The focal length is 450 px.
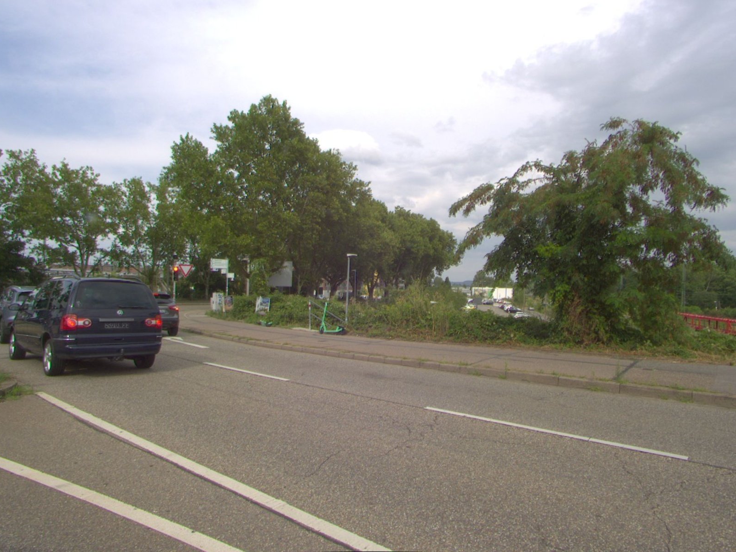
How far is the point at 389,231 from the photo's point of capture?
71.2m

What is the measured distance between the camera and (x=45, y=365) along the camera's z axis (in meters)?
8.98

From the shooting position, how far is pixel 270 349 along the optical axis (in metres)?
13.6

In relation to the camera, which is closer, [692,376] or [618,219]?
[692,376]

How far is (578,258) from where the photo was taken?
38.8 ft

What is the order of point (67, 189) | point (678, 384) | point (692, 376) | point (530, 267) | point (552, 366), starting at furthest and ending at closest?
1. point (67, 189)
2. point (530, 267)
3. point (552, 366)
4. point (692, 376)
5. point (678, 384)

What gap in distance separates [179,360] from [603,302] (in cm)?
1046

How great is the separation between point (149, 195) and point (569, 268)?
65.6m

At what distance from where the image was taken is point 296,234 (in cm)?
5092

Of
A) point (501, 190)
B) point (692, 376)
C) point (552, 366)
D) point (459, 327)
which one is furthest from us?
point (459, 327)

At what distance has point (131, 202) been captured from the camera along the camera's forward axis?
220ft

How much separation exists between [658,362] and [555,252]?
350 centimetres

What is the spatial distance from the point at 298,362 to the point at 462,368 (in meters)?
3.73

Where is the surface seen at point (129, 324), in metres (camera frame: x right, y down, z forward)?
(-4.30, 0.85, 8.12)

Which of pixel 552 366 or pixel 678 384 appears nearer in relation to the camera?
pixel 678 384

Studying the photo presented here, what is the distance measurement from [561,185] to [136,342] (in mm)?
10412

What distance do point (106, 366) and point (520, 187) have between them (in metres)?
10.2

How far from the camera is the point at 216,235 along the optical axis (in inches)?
1617

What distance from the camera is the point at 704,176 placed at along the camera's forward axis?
9.88 metres

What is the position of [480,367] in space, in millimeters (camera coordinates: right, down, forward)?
(2331, 1823, 9329)

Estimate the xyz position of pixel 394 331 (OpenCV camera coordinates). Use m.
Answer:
(0.93, 1.84, 15.45)

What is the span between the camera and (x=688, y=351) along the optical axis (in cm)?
1014
